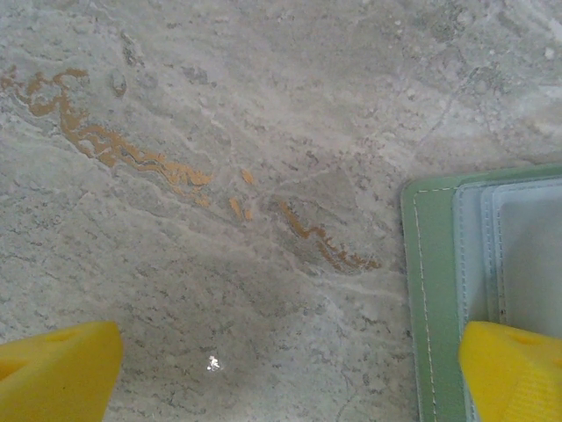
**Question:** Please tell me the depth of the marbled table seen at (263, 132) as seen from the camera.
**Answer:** 9.9 cm

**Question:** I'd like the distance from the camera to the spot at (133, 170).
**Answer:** 10.2 cm

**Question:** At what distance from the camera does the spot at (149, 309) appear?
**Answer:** 10.4 cm

